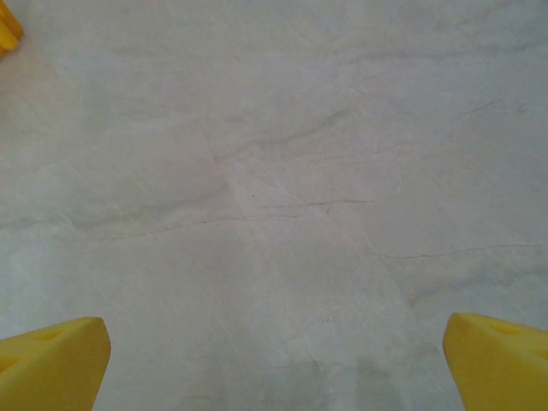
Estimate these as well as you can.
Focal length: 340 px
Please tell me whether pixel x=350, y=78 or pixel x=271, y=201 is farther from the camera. pixel x=350, y=78
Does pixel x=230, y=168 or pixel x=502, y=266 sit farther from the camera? pixel x=230, y=168
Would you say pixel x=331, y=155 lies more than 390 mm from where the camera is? no
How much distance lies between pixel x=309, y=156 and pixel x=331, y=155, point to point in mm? about 14 mm
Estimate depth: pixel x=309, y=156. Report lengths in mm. about 210 mm
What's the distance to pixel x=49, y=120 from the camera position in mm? about 238 mm
